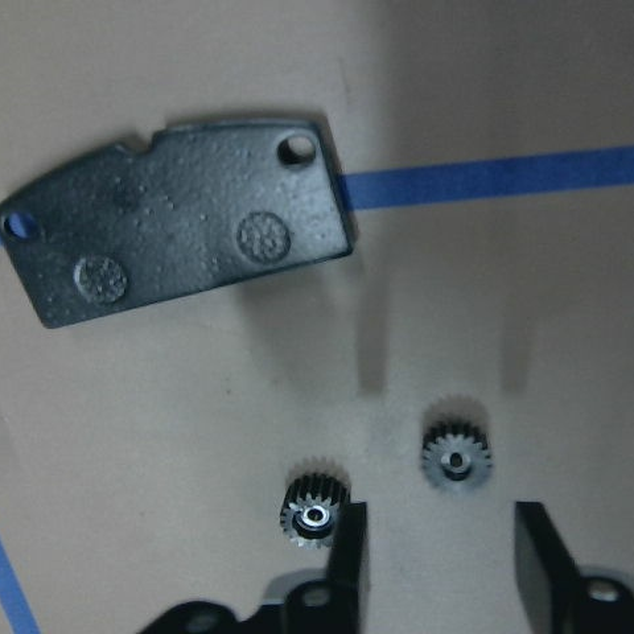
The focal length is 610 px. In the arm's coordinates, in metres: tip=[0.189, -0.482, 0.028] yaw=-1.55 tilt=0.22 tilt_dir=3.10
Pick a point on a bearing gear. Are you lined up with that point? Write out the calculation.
Bearing gear: at (315, 498)
Going straight down, the gripper lands at: (434, 466)
Offset right in the image: about -0.038 m
Offset up in the image: about -0.008 m
Image right, in the arm's axes = (cos(yaw), sin(yaw)) = (cos(-1.55), sin(-1.55)) = (0.021, -1.000)
Image up, in the arm's axes = (-sin(yaw), cos(yaw)) = (1.000, 0.021)
Move = offset right * image right + offset up * image up = -0.038 * (0.021, -1.000) + (-0.008) * (1.000, 0.021) = (-0.009, 0.038) m
Target = tip + move = (0.189, -0.482) + (-0.009, 0.038) = (0.180, -0.444) m
Distance to move = sqrt((-0.009)^2 + 0.038^2) = 0.039 m
Lined up (within 0.02 m)? 0.039 >= 0.02, so no
